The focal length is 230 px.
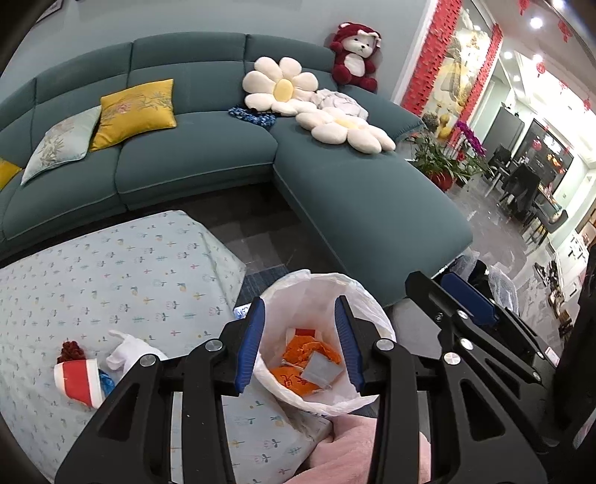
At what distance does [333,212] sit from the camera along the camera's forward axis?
2.329 feet

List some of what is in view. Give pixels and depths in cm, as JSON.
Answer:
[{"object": "cloth-covered bench", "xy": [111, 268], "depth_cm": 34.3}, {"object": "crumpled white tissue", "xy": [126, 352], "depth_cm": 23.4}, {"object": "trash bin", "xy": [329, 339], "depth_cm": 49.0}, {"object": "teal sofa", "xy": [209, 164], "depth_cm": 80.7}]

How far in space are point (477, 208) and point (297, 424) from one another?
3203 mm

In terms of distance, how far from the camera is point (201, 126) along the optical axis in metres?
0.860

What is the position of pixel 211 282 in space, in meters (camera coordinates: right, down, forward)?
(-0.158, 0.073, 0.387)

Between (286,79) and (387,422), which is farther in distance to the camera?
(286,79)

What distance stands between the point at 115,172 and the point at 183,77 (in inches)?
28.00

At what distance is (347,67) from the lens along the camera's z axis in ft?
4.365

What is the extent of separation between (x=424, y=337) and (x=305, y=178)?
0.680 metres

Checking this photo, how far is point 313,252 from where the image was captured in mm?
1082

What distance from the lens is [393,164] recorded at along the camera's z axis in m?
0.959

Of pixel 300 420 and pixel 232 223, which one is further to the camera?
pixel 232 223

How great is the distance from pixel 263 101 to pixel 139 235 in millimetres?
1070

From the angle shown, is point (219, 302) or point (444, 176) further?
point (444, 176)

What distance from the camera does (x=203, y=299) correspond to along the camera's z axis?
361 mm

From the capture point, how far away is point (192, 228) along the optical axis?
0.460 meters

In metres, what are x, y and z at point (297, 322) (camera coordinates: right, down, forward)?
(-0.003, 0.188, 0.514)

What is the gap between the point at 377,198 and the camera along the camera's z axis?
74.4 cm
